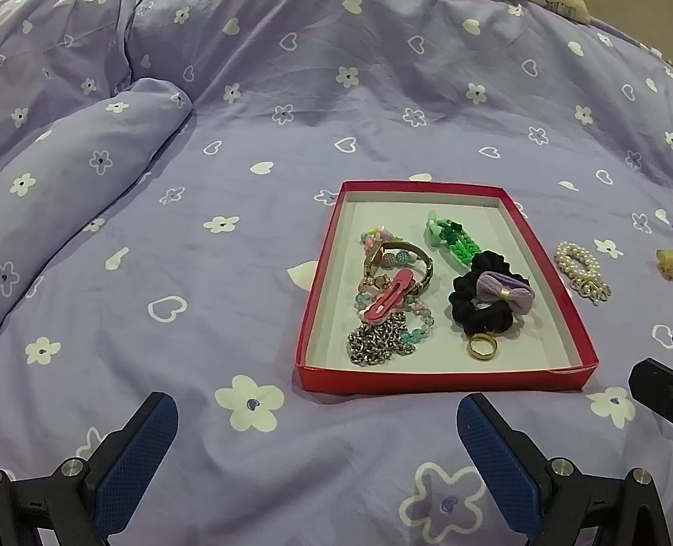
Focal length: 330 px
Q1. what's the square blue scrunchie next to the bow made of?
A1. the scrunchie isn't blue or square, it's black and round.

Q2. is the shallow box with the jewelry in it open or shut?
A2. open

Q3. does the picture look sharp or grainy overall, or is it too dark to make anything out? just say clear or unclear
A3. clear

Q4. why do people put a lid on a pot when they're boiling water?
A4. it traps the heat so the water boils faster.

Q5. camera to the red tray seen at (x=565, y=307) distance pls
A5. 0.228 m

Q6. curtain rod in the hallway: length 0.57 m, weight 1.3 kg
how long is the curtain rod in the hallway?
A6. 0.57 m

